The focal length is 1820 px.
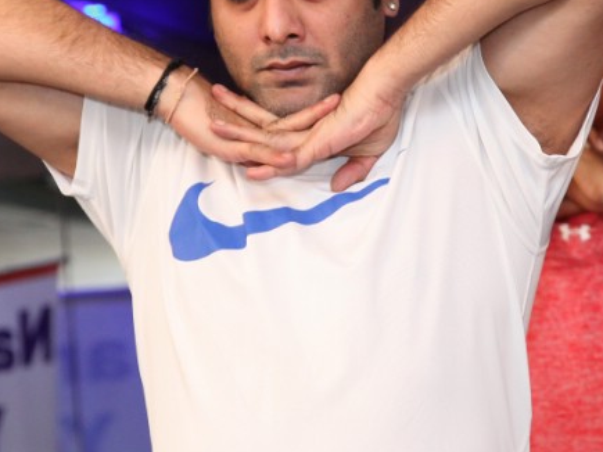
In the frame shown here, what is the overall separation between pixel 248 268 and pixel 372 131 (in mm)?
167

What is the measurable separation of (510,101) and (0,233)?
435 cm

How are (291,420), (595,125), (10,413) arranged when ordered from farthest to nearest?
(10,413)
(595,125)
(291,420)

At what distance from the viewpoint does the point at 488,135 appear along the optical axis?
1706 mm

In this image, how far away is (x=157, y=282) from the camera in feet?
5.64

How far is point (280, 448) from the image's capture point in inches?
62.6

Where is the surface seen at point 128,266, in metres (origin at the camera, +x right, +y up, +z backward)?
(-0.17, -0.04, -1.81)

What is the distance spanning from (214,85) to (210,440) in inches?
13.7

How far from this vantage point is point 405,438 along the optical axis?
157cm

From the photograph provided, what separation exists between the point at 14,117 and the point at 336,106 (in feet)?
1.20

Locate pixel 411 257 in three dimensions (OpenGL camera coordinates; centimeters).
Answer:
(10, -3, -163)

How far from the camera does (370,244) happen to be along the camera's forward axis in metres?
1.63

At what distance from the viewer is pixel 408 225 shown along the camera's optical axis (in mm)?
1649

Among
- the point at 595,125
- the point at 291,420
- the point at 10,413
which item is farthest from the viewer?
the point at 10,413

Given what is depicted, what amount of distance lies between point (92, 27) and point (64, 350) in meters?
4.53

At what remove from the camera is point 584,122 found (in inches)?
68.8

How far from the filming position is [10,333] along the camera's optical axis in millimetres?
5623

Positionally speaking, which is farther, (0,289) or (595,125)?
(0,289)

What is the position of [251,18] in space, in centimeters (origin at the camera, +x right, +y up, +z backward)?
(-5, 20, -175)

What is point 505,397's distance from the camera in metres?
1.65

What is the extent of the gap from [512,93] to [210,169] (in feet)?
0.98

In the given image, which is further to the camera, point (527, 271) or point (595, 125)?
point (595, 125)
